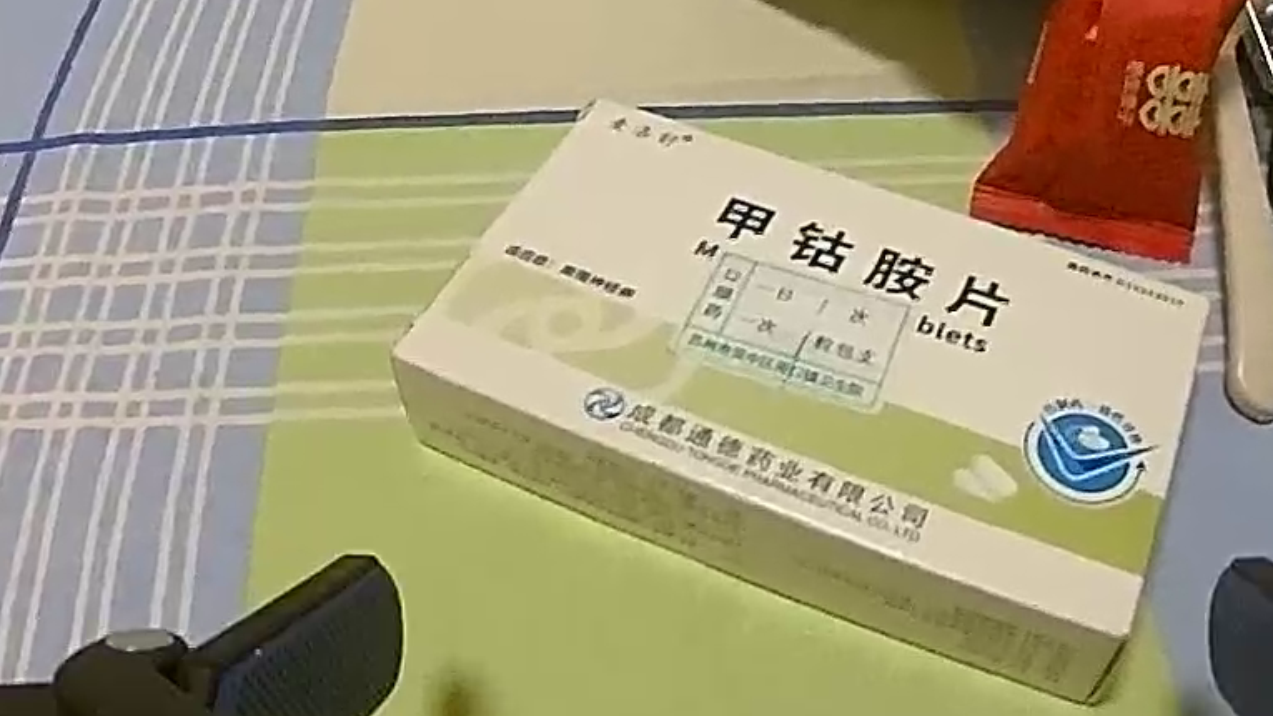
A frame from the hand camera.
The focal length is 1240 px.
Looking at the image, the red snack packet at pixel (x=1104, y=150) is positioned relative to the cardboard box at pixel (x=901, y=413) in this vertical direction: up.
To reach the cardboard box at pixel (x=901, y=413), the red snack packet would have to move horizontally in the image, toward the left.
